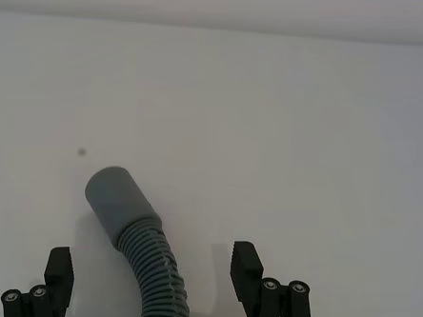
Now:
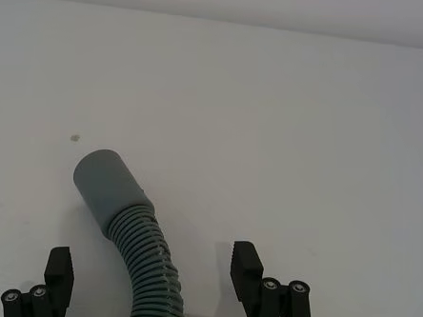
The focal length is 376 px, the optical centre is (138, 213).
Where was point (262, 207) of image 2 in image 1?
[258, 208]
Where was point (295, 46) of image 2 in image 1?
[288, 53]
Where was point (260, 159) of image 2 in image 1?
[255, 164]
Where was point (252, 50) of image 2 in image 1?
[247, 60]
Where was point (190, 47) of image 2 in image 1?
[187, 59]
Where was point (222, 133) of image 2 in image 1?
[219, 141]
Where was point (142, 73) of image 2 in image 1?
[143, 87]
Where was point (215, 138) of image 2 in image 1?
[213, 146]
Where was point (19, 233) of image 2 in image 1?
[34, 242]
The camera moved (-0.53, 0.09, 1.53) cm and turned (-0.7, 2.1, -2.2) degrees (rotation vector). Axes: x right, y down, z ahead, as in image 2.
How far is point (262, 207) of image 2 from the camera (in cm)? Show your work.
Match in image 1: (258, 208)
Lens distortion: small
With the camera's turn undone = (258, 208) rotated by (0.7, -2.1, 2.2) degrees = (243, 208)
Disparity in x = 243 − 262 = -19 px
Pixels from centre = 243 − 138 = 105 px
Depth = (focal length × move right − pixels from centre × move ahead) ÷ disparity = (376 × (-0.53) − 105 × 1.53) ÷ (-19) = (-199.28 − 160.65) ÷ (-19) = -359.93 ÷ (-19) = 18.9 cm
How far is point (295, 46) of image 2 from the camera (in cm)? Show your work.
Match in image 1: (288, 53)
Lens distortion: small
With the camera's turn undone = (288, 53) rotated by (0.7, -2.1, 2.2) degrees = (279, 55)
Disparity in x = 279 − 295 = -16 px
Pixels from centre = 279 − 138 = 141 px
Depth = (focal length × move right − pixels from centre × move ahead) ÷ disparity = (376 × (-0.53) − 141 × 1.53) ÷ (-16) = (-199.28 − 215.73) ÷ (-16) = -415.01 ÷ (-16) = 25.9 cm
